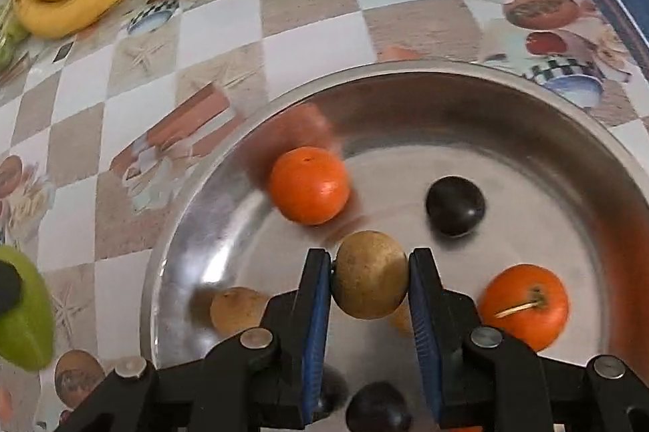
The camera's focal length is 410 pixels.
Quick check: is the orange at 308,186 less than 1.8cm wide? Yes or no?
no
From the camera's view, to reach the orange at 308,186, which way must the steel bowl at 572,204 travel horizontally?
left
